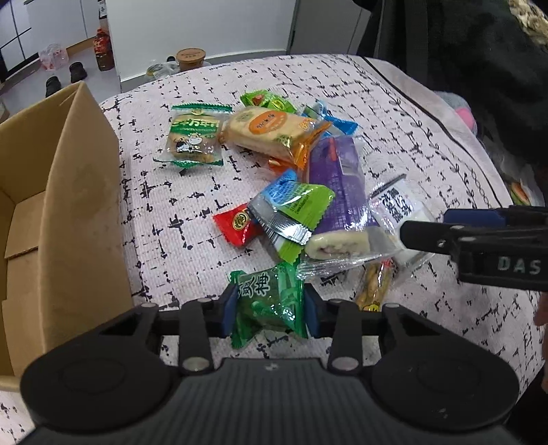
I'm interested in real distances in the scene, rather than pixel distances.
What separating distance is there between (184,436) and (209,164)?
0.670 feet

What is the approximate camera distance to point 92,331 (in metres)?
0.064

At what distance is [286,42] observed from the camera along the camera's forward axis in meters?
1.173

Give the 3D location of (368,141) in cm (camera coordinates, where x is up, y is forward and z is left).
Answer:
(8.8, 23.6, -9.9)

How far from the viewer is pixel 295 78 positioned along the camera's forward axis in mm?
298

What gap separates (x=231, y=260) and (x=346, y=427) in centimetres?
15.2

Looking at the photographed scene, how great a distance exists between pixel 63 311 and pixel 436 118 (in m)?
0.428

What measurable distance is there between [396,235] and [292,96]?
19.1cm

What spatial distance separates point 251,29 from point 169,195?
130.0 centimetres

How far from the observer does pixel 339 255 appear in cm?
15.0

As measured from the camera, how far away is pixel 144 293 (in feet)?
0.532

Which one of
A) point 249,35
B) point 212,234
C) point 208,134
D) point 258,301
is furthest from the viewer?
point 249,35

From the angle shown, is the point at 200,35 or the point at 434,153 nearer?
the point at 434,153

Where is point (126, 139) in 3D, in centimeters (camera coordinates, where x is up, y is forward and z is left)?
(9.6, 23.2, 15.5)

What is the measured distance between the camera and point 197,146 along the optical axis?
20.7 centimetres

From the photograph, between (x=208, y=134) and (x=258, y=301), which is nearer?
(x=258, y=301)

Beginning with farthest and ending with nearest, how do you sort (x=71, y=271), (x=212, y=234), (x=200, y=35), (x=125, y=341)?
(x=200, y=35), (x=212, y=234), (x=71, y=271), (x=125, y=341)

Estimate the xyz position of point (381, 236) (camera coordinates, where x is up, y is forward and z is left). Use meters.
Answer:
(-0.005, 0.149, -0.069)

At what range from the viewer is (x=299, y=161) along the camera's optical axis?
0.567ft

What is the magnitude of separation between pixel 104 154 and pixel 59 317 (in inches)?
5.24

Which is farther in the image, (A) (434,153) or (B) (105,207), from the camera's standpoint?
(A) (434,153)

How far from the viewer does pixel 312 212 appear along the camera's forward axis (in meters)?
0.144

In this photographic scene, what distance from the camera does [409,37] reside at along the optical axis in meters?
0.259
